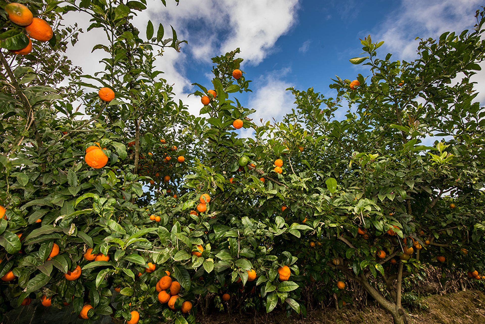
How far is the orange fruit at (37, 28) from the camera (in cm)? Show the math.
Opposite edges: (30, 23), (50, 39)
True span ≈ 9.7 cm
Apparent span = sqrt((50 - 30)^2 + (39 - 23)^2) = 26 px
Focal length ≈ 210 px
Depth = focal length * true span / apparent span = 210 * 9.7 / 26 = 78.3 cm
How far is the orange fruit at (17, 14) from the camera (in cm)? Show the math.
Opposite edges: (7, 14), (32, 14)
True span ≈ 8.4 cm
Apparent span = 32 - 7 = 25 px
Depth = focal length * true span / apparent span = 210 * 8.4 / 25 = 70.6 cm
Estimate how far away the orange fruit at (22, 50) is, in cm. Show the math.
Opposite edges: (12, 52), (29, 37)
True span ≈ 9.1 cm
Apparent span = sqrt((29 - 12)^2 + (52 - 37)^2) = 23 px
Depth = focal length * true span / apparent span = 210 * 9.1 / 23 = 83.1 cm
